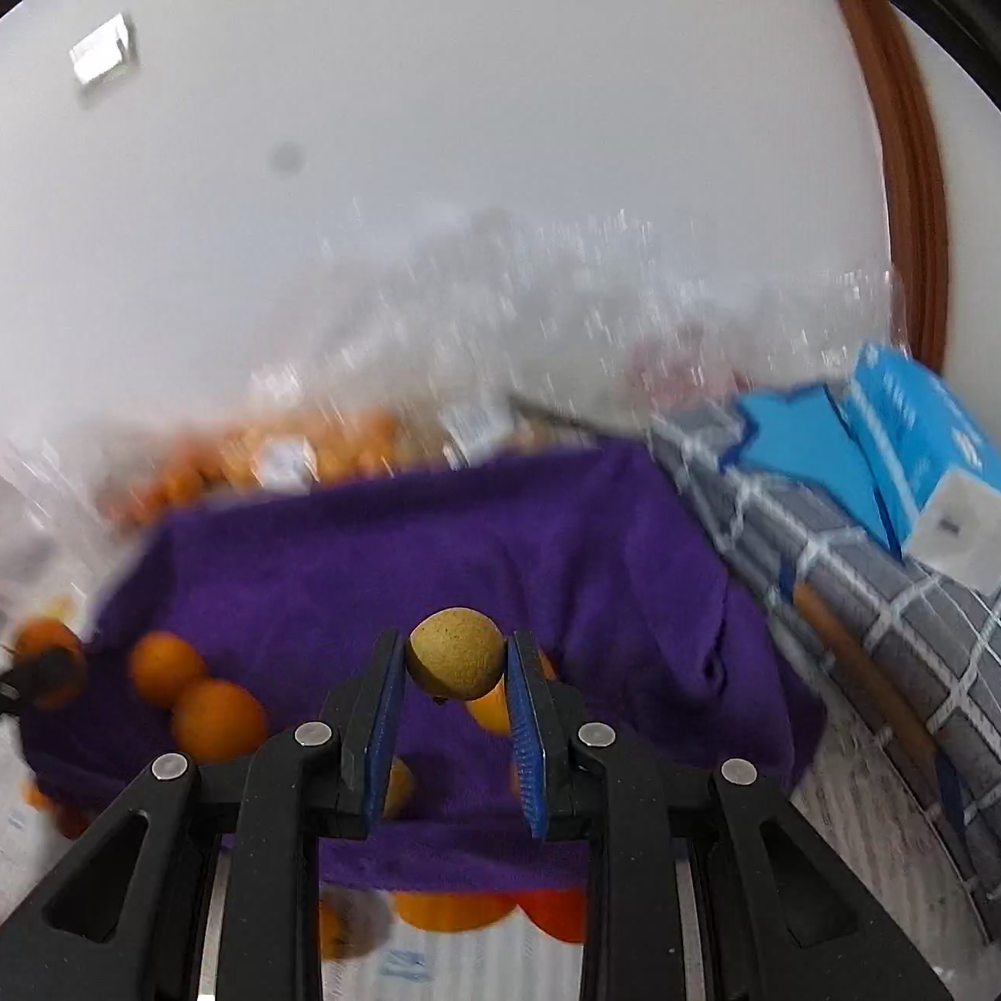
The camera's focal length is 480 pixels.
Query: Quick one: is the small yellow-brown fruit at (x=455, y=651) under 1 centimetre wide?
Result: no
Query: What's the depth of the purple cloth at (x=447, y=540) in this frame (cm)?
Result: Looking through the camera, the purple cloth at (x=447, y=540) is about 26.6 centimetres away.
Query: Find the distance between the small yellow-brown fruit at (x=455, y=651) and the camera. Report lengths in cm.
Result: From the viewpoint of this photo, the small yellow-brown fruit at (x=455, y=651) is 10.9 centimetres away.
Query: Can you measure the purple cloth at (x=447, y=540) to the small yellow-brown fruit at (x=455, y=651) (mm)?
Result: The distance separating the purple cloth at (x=447, y=540) and the small yellow-brown fruit at (x=455, y=651) is roughly 159 millimetres.
